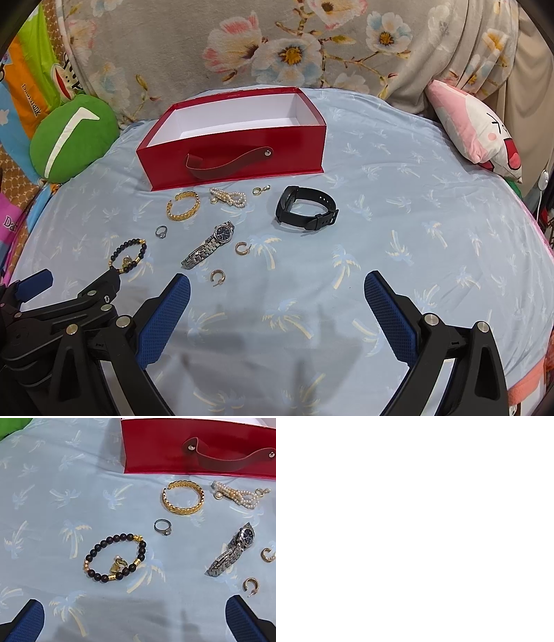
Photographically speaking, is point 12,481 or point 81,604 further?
point 12,481

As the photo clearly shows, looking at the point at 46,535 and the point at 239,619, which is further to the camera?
the point at 46,535

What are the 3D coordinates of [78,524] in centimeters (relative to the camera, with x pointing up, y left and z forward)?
(0.7, 7.7, 28.1)

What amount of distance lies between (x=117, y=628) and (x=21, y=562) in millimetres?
147

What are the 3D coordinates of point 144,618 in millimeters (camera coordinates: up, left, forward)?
(-85, -7, 203)

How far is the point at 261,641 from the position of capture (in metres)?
0.070

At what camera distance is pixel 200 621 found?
197 mm

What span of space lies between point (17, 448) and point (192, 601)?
48.3 cm

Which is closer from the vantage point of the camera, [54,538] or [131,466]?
[54,538]

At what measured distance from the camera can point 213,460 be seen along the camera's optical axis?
26.7cm

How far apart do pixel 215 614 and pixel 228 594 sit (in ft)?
0.089

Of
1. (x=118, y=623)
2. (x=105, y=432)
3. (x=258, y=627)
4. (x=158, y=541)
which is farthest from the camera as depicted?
(x=105, y=432)

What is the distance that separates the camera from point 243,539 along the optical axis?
0.239 metres

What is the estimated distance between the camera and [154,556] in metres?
0.245

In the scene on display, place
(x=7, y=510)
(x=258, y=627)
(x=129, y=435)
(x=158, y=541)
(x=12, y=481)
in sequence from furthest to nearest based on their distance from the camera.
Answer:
(x=12, y=481) > (x=7, y=510) > (x=129, y=435) > (x=158, y=541) > (x=258, y=627)

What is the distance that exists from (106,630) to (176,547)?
11.8cm

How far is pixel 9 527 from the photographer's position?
0.286 meters

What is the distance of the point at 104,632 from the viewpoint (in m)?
0.196

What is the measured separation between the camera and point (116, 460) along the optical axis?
362 mm

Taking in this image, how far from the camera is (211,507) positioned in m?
0.284

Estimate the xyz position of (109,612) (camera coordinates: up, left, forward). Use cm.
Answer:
(-8.2, 2.7, 20.8)

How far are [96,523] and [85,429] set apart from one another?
0.278 meters

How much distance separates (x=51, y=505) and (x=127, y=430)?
152mm
